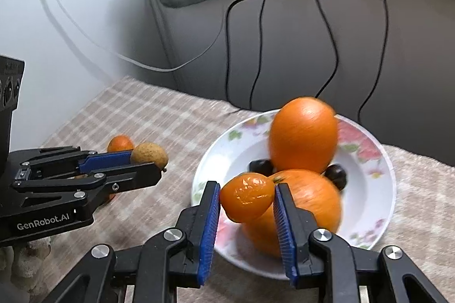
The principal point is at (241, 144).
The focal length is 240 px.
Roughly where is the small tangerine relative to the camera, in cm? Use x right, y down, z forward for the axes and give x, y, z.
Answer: [0.1, 3.2, 11.0]
